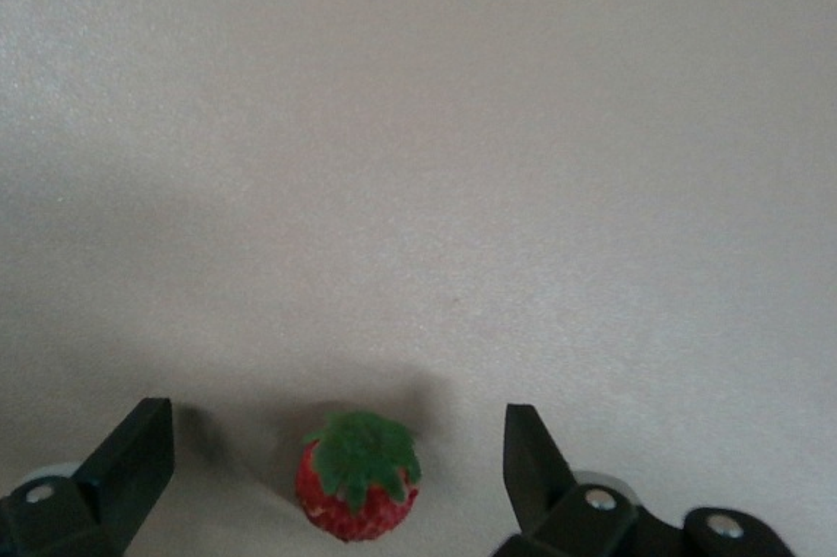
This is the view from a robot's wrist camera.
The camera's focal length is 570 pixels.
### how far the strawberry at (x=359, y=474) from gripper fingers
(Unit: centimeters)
About 3.1 centimeters straight-line.

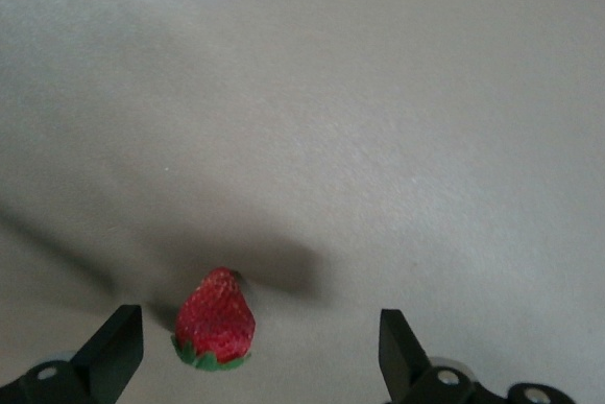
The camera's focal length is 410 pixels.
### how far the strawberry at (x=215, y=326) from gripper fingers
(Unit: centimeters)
About 2.5 centimeters straight-line.

